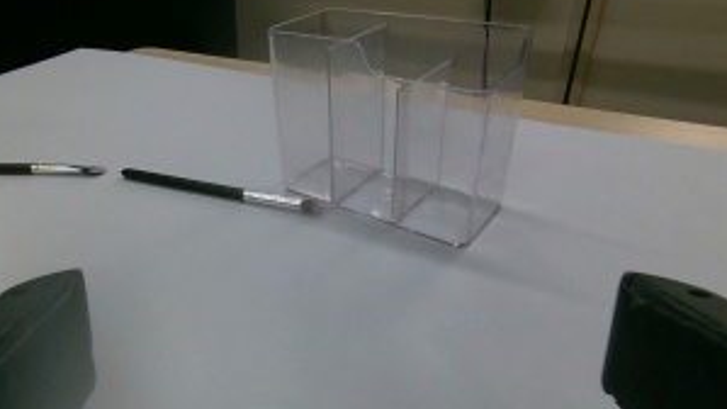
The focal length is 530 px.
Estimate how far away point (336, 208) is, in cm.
32.3
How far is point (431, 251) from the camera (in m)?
0.283
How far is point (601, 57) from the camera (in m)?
1.321
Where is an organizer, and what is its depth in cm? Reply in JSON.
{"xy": [397, 83], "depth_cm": 25.5}
